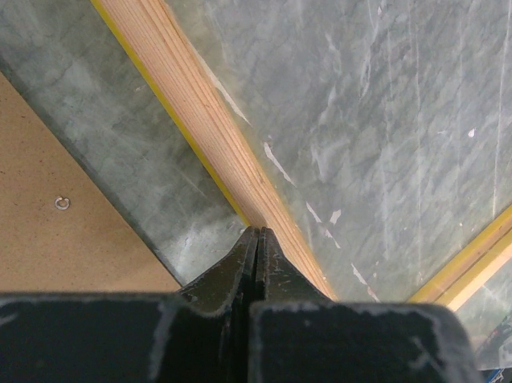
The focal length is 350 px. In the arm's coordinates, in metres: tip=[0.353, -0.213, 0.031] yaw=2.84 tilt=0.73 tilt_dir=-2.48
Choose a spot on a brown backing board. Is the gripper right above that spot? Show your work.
Brown backing board: at (14, 244)
Going straight down, the gripper lands at: (246, 220)
Offset right in the picture ≈ -0.090 m
Offset up in the picture ≈ 0.007 m (measured parallel to the ground, though from here the point appears below the landing spot)
Picture right, in the arm's axes = (cos(yaw), sin(yaw)) = (cos(2.84), sin(2.84)) = (-0.955, 0.297)
Picture up, in the arm's axes = (-sin(yaw), cos(yaw)) = (-0.297, -0.955)
Move = offset right × picture right + offset up × picture up = -0.090 × (-0.955, 0.297) + 0.007 × (-0.297, -0.955) = (0.084, -0.033) m
Target = tip + move = (0.353, -0.213) + (0.084, -0.033) = (0.437, -0.246) m
Length of the move = √(0.084² + (-0.033)²) = 0.090 m
Lined up (within 0.02 m)? 0.090 ≥ 0.02, so no
